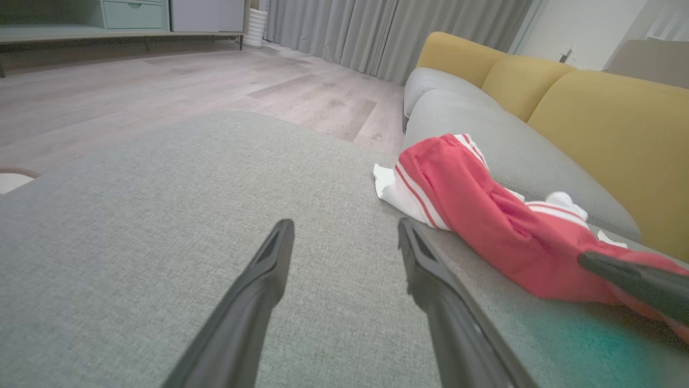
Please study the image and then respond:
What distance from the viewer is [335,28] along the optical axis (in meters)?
3.250

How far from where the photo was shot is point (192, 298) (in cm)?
16.5

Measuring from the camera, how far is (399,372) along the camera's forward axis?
158mm

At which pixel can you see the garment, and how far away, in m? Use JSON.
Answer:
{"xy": [473, 215], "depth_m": 0.237}

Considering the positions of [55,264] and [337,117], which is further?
[337,117]

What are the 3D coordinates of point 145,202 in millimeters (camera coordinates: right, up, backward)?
(-168, 2, -217)

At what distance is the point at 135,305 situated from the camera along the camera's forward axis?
15.4 centimetres

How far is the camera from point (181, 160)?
0.912 feet

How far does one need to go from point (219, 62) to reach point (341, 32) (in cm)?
186.8

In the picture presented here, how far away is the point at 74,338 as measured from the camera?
13.5 centimetres

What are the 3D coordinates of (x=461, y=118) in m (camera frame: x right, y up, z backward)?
(0.388, 0.287, -0.866)

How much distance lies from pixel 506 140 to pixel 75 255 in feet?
2.939

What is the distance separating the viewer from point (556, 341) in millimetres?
196

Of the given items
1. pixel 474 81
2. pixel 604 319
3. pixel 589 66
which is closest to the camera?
pixel 604 319

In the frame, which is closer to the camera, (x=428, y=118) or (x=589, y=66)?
(x=428, y=118)

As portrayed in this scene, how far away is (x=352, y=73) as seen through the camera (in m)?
3.130

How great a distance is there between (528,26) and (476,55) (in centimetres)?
88.4

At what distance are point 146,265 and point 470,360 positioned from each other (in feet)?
0.651
